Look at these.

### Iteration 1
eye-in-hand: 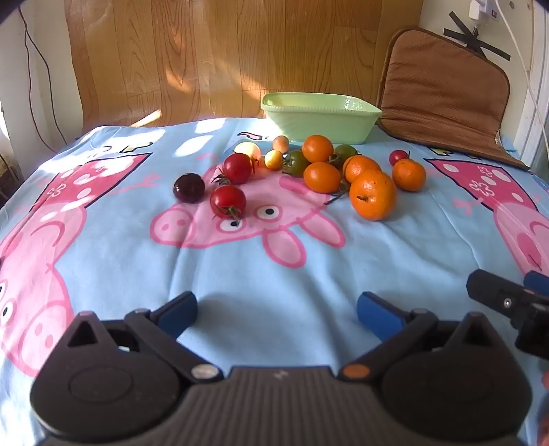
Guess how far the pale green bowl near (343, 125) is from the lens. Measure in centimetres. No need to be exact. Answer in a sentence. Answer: I'd say 32 cm.

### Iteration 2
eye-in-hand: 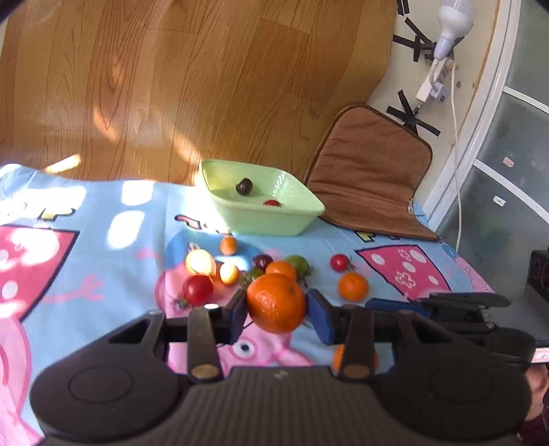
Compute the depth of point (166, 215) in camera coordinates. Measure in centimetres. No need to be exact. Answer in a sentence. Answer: The camera is 32 cm from point (166, 215).
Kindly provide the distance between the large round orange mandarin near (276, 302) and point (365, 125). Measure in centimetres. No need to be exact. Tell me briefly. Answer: Close to 49 cm.

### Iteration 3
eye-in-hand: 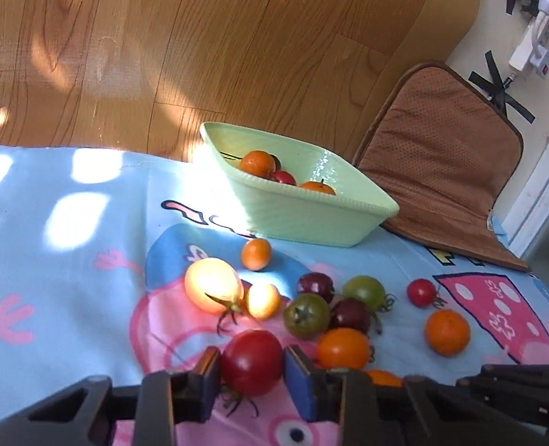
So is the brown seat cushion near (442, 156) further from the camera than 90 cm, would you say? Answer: nope

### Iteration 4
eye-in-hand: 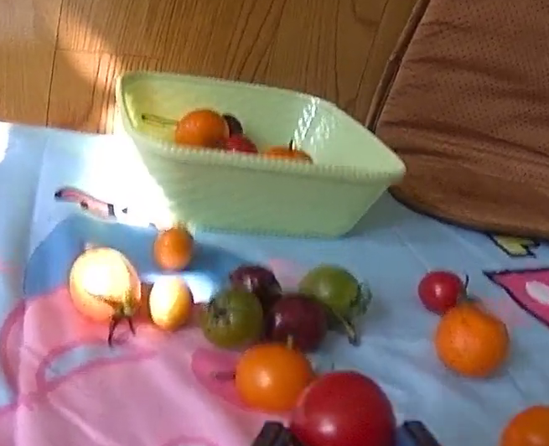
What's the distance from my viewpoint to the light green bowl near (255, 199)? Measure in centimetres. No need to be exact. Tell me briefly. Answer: About 36 cm from the camera.
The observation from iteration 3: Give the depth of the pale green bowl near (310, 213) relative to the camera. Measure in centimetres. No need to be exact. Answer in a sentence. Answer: That's 28 cm.
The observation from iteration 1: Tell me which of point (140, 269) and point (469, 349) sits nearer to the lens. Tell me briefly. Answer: Closer: point (469, 349)

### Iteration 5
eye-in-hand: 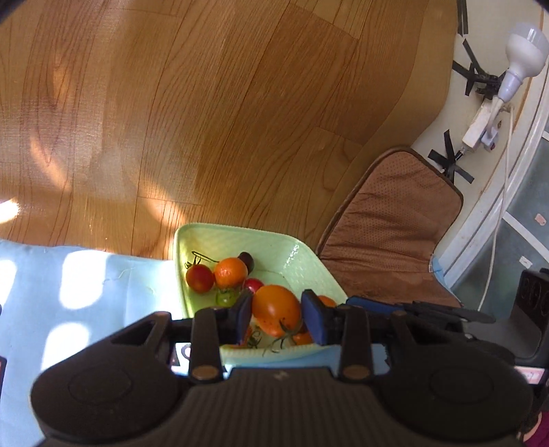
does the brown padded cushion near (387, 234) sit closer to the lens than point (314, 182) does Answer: nope
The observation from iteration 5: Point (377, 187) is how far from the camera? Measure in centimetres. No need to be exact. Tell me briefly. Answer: Close to 37 cm.
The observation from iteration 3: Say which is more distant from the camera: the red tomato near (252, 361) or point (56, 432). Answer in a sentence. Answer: The red tomato near (252, 361) is the more distant one.
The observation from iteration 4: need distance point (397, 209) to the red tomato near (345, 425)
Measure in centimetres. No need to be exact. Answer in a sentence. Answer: I get 34 cm.
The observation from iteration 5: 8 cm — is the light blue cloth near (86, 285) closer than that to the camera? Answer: nope
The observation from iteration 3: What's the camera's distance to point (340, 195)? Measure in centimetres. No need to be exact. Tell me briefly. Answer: Depth: 40 cm.
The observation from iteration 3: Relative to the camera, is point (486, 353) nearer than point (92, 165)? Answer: yep
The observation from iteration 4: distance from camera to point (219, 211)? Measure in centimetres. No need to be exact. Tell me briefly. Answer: Looks like 36 cm.
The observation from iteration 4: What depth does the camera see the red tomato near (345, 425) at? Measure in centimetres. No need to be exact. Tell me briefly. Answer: Roughly 14 cm.
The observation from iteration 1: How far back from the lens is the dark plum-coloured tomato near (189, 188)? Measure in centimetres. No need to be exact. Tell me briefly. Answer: 22 cm or so.
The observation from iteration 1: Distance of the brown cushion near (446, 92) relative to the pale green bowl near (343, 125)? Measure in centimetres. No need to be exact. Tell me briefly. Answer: Looks like 34 cm.
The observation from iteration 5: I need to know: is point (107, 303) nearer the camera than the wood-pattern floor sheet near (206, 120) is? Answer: yep
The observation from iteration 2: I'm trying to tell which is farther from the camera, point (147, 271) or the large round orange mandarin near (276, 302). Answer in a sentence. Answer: Point (147, 271), it's more distant.
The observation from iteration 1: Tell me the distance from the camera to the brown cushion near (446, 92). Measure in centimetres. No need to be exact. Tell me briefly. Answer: Around 41 cm.
